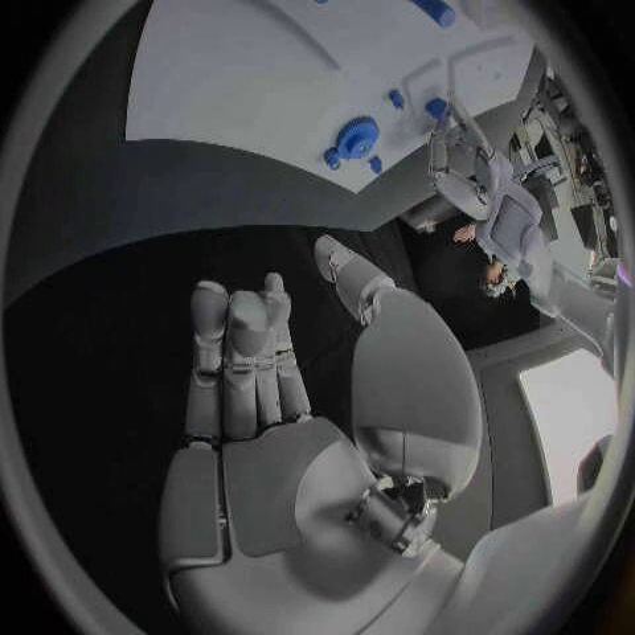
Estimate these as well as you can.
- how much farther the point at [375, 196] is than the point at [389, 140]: 214mm.
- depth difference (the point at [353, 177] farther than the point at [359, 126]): 135mm.
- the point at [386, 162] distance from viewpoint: 273mm.
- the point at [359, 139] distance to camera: 176mm.
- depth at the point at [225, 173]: 171mm.
